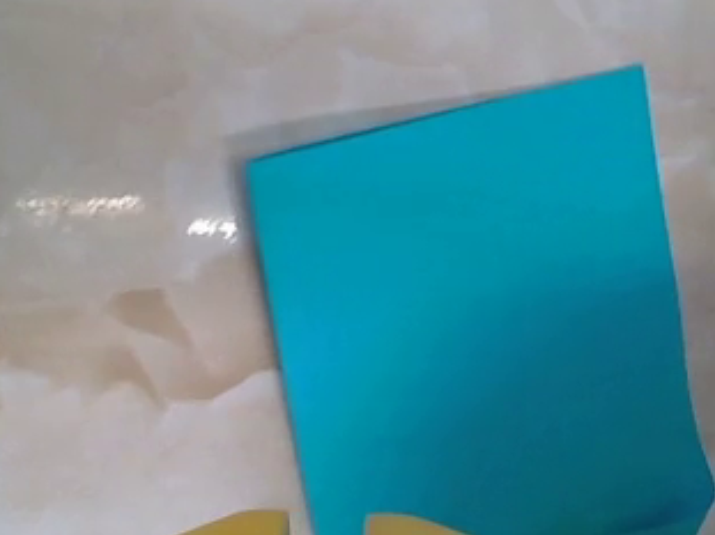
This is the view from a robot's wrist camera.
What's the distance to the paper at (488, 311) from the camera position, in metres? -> 0.180
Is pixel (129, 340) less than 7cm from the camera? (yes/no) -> no
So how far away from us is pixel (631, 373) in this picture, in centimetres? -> 19.9
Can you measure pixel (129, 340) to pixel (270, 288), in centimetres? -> 2.6
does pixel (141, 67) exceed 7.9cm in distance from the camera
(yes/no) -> yes
